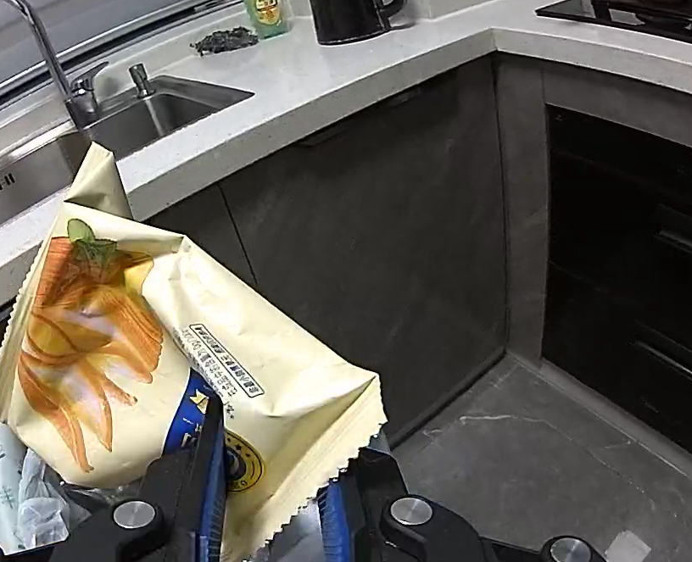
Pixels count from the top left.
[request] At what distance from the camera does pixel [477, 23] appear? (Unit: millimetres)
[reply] 781 millimetres
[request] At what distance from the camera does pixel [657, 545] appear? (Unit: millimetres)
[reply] 796 millimetres
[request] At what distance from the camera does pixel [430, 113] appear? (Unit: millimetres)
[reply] 758 millimetres
